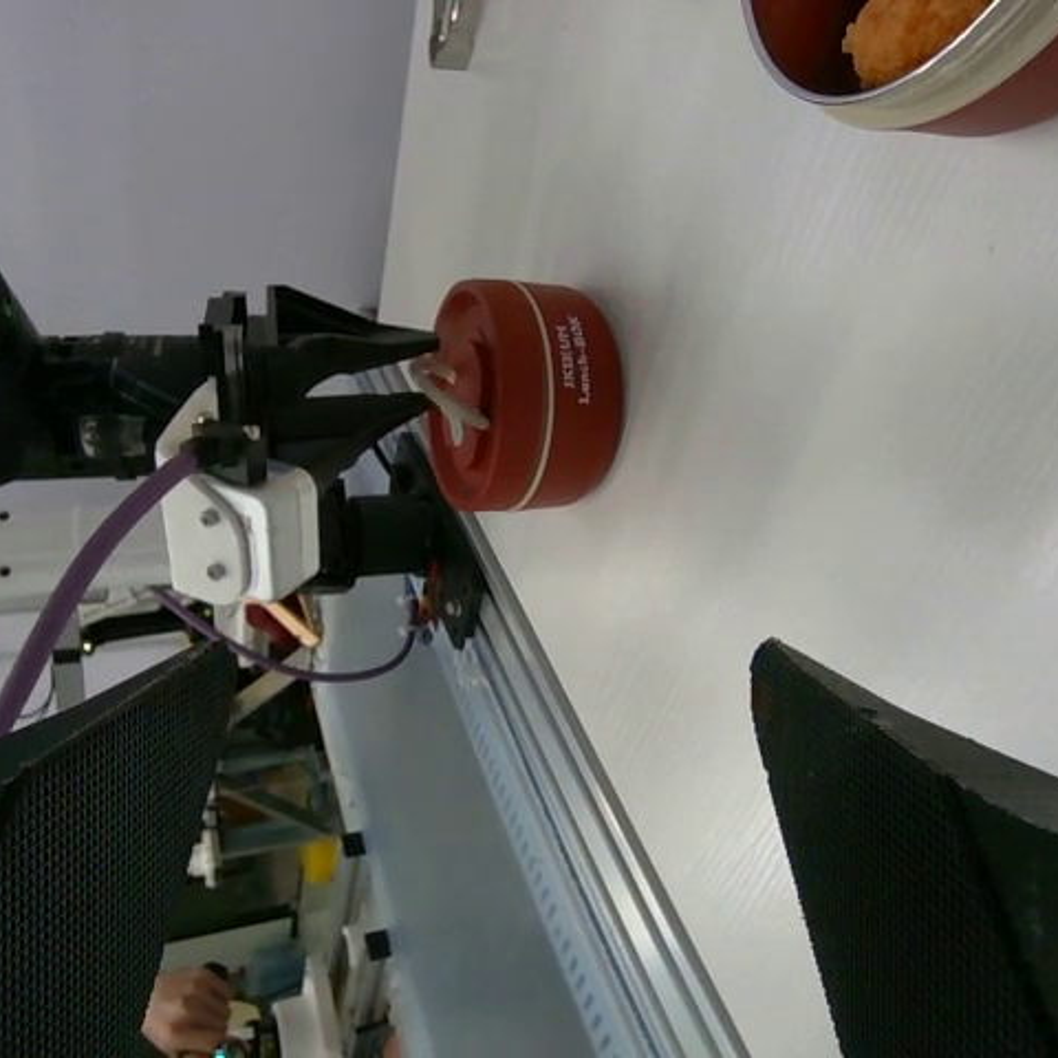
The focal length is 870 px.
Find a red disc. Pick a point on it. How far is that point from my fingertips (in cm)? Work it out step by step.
Where the fingertips would meet: at (485, 653), depth ≈ 14.9 cm
Red disc: at (530, 347), depth ≈ 39.5 cm
Ahead = object depth - fingertip depth = 39.5 - 14.9 = 24.6 cm
Right of the fingertips ≈ 1.4 cm
Down from the fingertips ≈ -10.7 cm
Total distance = sqrt(ahead^2 + right^2 + down^2) = sqrt(24.6^2 + 1.4^2 + (-10.7)^2) = 26.9 cm
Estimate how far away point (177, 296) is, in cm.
80.1
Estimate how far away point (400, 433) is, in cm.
73.4
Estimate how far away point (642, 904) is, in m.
0.425
